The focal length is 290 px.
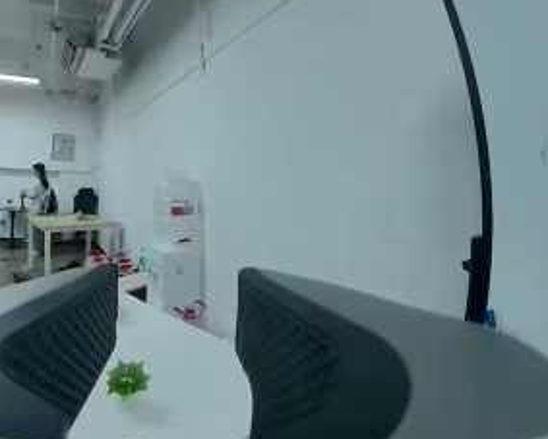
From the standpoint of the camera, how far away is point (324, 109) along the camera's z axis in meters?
1.165

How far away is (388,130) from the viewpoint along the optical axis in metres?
0.995

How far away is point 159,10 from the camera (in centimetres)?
234.5

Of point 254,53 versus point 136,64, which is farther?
point 136,64

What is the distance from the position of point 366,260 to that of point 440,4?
880 millimetres

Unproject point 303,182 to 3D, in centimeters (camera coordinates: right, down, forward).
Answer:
(12.7, -15.4, 130.1)

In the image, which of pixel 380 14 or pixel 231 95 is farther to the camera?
pixel 231 95

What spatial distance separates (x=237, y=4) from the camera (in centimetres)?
145.4

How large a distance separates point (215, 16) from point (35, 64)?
397.1 cm

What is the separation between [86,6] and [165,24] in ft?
4.084

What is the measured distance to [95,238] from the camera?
5096 mm

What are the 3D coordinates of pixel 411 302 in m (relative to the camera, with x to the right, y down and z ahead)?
(0.450, 0.281, 1.007)

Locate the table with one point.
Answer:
(192, 403)

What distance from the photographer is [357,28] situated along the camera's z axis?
0.982m

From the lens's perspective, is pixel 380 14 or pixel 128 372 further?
pixel 380 14

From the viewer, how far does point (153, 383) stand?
70.6 centimetres

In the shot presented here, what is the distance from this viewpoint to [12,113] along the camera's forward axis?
3628 millimetres

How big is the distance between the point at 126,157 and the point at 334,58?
9.956 ft
